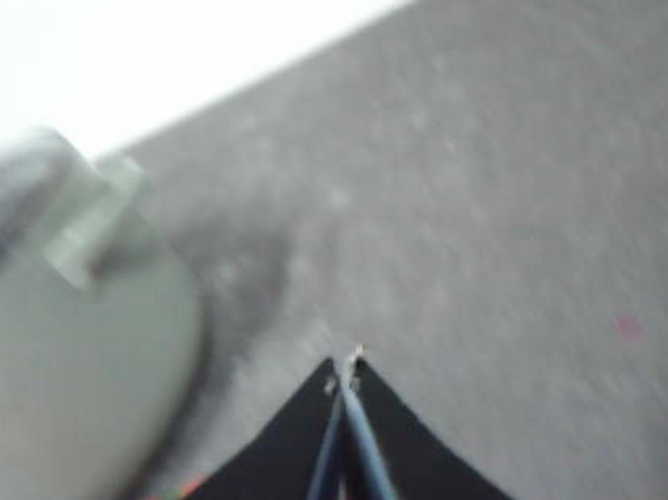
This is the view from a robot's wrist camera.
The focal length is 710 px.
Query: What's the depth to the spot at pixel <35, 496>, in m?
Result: Roughly 0.314 m.
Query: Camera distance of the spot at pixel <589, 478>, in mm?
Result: About 245 mm from the camera.
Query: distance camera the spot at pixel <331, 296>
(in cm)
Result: About 40.8 cm.
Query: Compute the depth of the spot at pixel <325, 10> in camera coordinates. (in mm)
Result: About 761 mm.
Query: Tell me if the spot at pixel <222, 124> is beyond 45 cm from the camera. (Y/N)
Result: Y
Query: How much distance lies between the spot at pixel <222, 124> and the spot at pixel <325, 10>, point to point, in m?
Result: Roughly 0.165 m.
